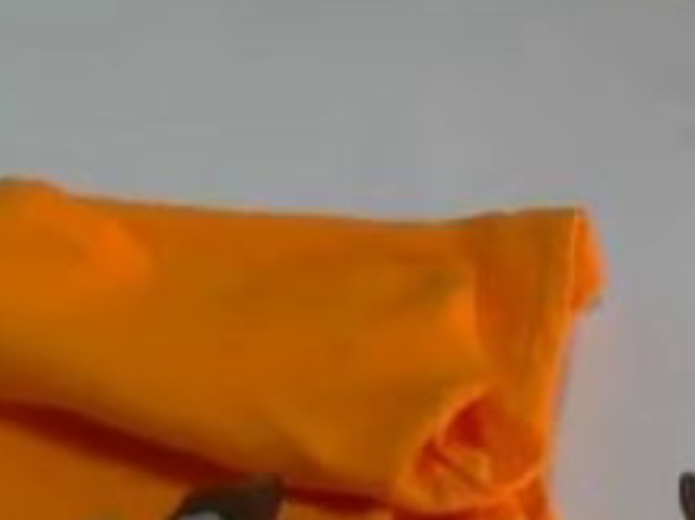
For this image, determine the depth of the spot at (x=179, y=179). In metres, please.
0.370 m.

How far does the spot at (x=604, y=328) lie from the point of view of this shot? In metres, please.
0.337 m.

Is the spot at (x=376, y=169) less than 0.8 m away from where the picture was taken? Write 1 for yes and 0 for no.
1

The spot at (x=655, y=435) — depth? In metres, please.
0.300 m.

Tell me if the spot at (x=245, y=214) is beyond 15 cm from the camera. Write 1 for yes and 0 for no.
1

